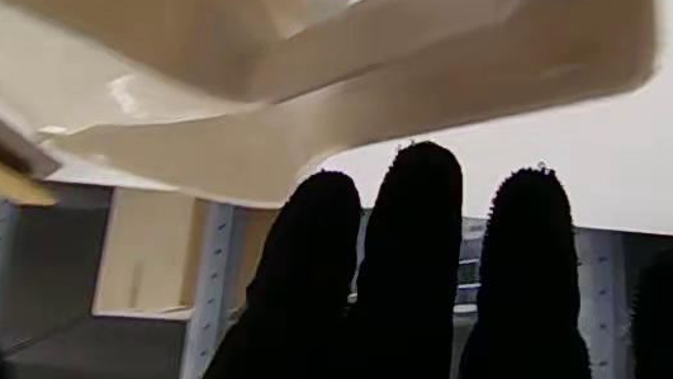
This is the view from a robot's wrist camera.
[request] At what distance from the camera does point (577,156) appear?
1. 24.4 inches
2. 44.7 inches
3. 13.4 inches
[reply] 3
[request] Along the viewing direction, how far away is point (660,181)?
1. 30.0 inches
2. 14.6 inches
[reply] 2
[request] Distance of point (602,152) from the lens?
1. 3.9 inches
2. 13.0 inches
3. 7.1 inches
[reply] 2
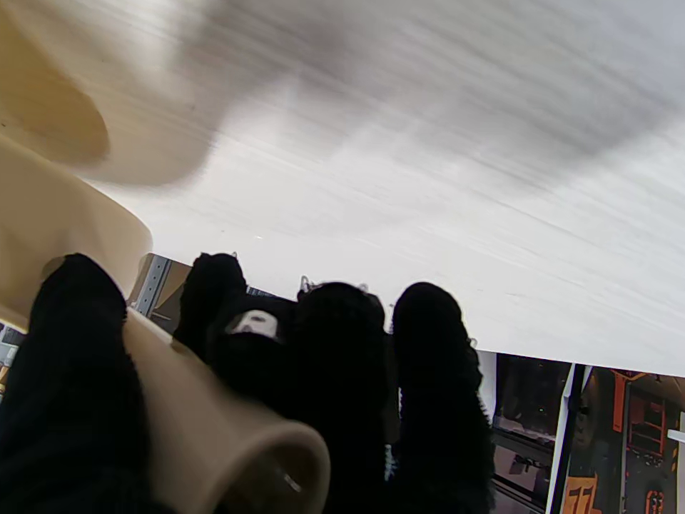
[request] At what distance from the camera does point (469,27) appear?
1. 3.6 inches
2. 1.8 inches
[reply] 1
[request] Along the viewing direction, how far away is point (682,145)?
1. 4.4 inches
2. 2.2 inches
3. 8.9 inches
4. 1.1 inches
[reply] 1
[request] Distance of point (484,76) from the lens?
1. 4.1 inches
2. 2.1 inches
3. 1.1 inches
4. 8.0 inches
[reply] 1
